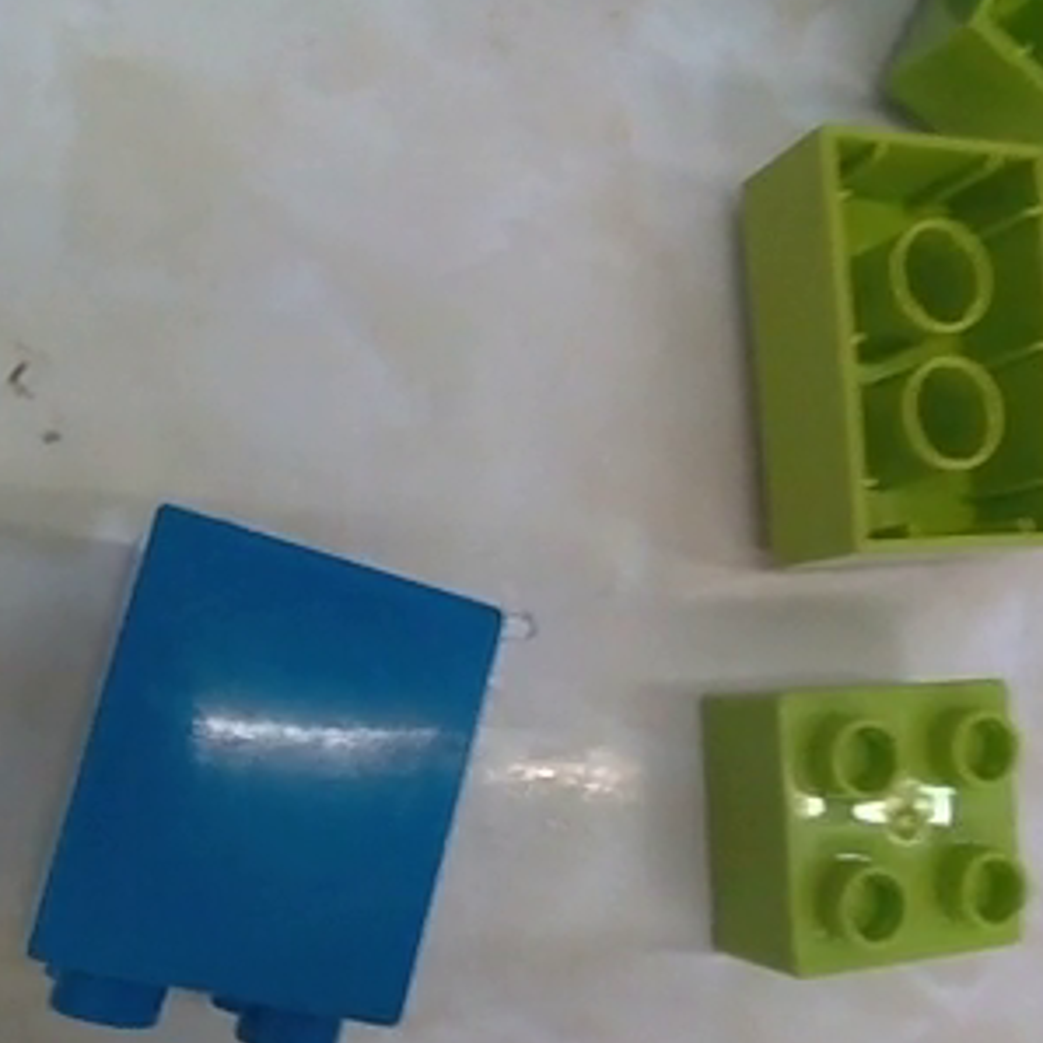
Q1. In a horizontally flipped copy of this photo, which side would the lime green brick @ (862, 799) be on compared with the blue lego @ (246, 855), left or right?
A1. left

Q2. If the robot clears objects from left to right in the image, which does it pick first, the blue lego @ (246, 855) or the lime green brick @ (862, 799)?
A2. the blue lego

